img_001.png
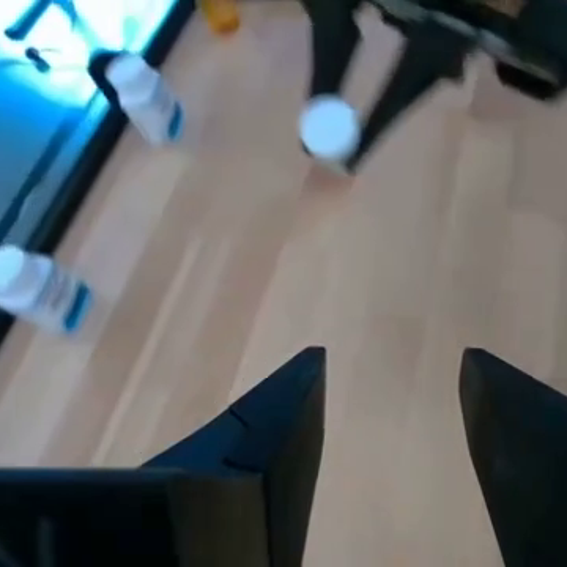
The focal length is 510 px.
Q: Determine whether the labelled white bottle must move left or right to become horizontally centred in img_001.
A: right
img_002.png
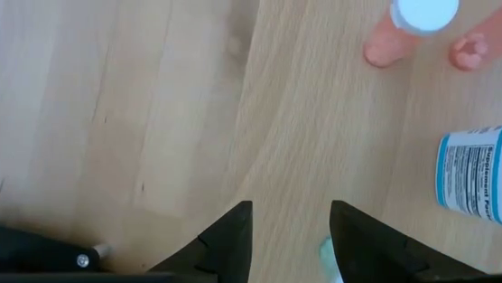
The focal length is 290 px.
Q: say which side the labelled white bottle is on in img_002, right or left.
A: right
